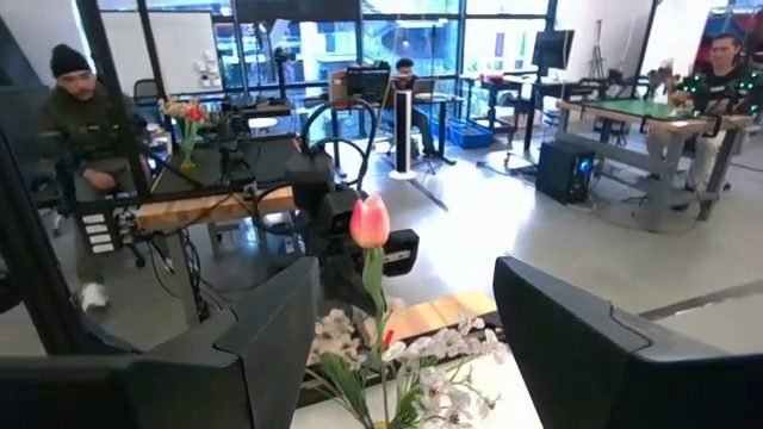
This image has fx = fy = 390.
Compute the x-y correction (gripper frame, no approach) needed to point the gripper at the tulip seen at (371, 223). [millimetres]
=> 18 mm to the left / 76 mm down
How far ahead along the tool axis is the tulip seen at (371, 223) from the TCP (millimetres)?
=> 221 mm
